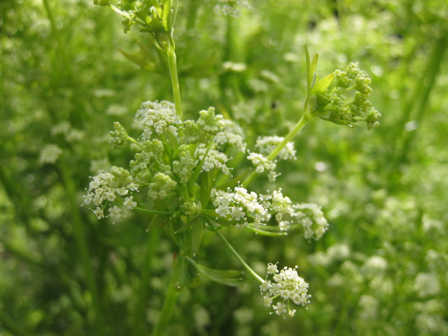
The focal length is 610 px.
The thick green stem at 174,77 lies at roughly 0.127m from the camera.
